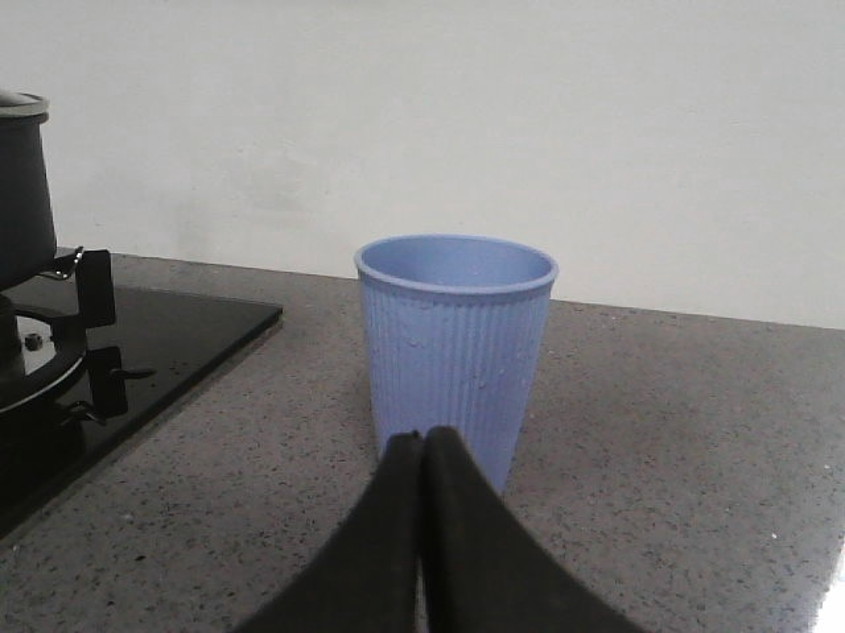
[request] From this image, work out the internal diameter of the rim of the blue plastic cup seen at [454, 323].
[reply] 0.079 m
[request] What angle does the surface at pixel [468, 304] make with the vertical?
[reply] 8°
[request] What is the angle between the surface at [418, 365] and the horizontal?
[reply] 85°
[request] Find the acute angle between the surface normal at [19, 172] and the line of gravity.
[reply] 87°
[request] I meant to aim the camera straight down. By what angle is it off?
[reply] 69°
